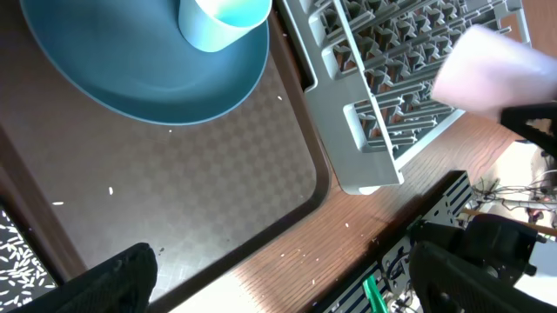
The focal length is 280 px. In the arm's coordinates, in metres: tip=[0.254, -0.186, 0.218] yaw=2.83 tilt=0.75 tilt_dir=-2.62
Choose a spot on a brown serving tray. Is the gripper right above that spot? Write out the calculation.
Brown serving tray: at (215, 183)
Going straight down, the gripper lands at: (162, 202)
Error right in the picture: about 0.054 m
Error up in the picture: about 0.019 m
Picture right, in the arm's axes = (cos(yaw), sin(yaw)) = (cos(2.83), sin(2.83)) = (-0.952, 0.307)
Picture up, in the arm's axes = (-sin(yaw), cos(yaw)) = (-0.307, -0.952)
Move = error right * picture right + error up * picture up = 0.054 * (-0.952, 0.307) + 0.019 * (-0.307, -0.952) = (-0.057, -0.002) m
Goal = tip + move = (0.254, -0.186) + (-0.057, -0.002) = (0.197, -0.188) m
Distance to move = sqrt((-0.057)^2 + (-0.002)^2) = 0.057 m
Lined up (within 0.02 m)? 0.057 >= 0.02, so no
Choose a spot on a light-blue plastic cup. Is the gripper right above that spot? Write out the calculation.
Light-blue plastic cup: at (215, 21)
Going straight down, the gripper lands at: (162, 202)
Error right in the picture: about 0.019 m
Error up in the picture: about 0.152 m
Picture right, in the arm's axes = (cos(yaw), sin(yaw)) = (cos(2.83), sin(2.83)) = (-0.952, 0.307)
Picture up, in the arm's axes = (-sin(yaw), cos(yaw)) = (-0.307, -0.952)
Move = error right * picture right + error up * picture up = 0.019 * (-0.952, 0.307) + 0.152 * (-0.307, -0.952) = (-0.065, -0.139) m
Goal = tip + move = (0.254, -0.186) + (-0.065, -0.139) = (0.189, -0.325) m
Distance to move = sqrt((-0.065)^2 + (-0.139)^2) = 0.153 m
Lined up (within 0.02 m)? 0.153 >= 0.02, so no
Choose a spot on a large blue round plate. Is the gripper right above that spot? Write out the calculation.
Large blue round plate: at (113, 43)
Going straight down, the gripper lands at: (162, 202)
Error right in the picture: about -0.051 m
Error up in the picture: about 0.151 m
Picture right, in the arm's axes = (cos(yaw), sin(yaw)) = (cos(2.83), sin(2.83)) = (-0.952, 0.307)
Picture up, in the arm's axes = (-sin(yaw), cos(yaw)) = (-0.307, -0.952)
Move = error right * picture right + error up * picture up = -0.051 * (-0.952, 0.307) + 0.151 * (-0.307, -0.952) = (0.002, -0.159) m
Goal = tip + move = (0.254, -0.186) + (0.002, -0.159) = (0.256, -0.345) m
Distance to move = sqrt(0.002^2 + (-0.159)^2) = 0.159 m
Lined up (within 0.02 m)? 0.159 >= 0.02, so no
